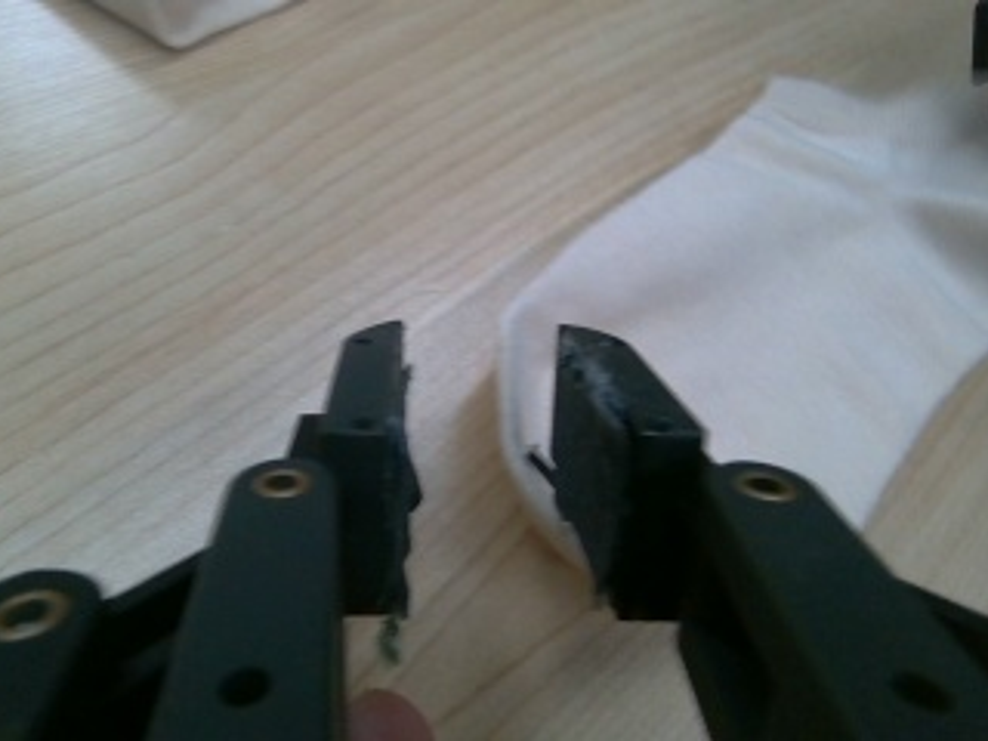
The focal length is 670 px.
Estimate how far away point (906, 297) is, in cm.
16.3
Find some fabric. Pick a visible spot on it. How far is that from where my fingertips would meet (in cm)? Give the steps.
Where the fingertips would meet: at (471, 415), depth ≈ 11.4 cm
Fabric: at (810, 276), depth ≈ 16.1 cm
Forward = object depth − fingertip depth = 16.1 − 11.4 = 4.7 cm
Right of the fingertips ≈ 8.6 cm
Down from the fingertips ≈ -3.0 cm
Distance = √(forward² + right² + down²) = √(4.7² + 8.6² + (-3.0)²) = 10.2 cm
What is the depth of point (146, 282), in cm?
13.4
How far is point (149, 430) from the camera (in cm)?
12.0
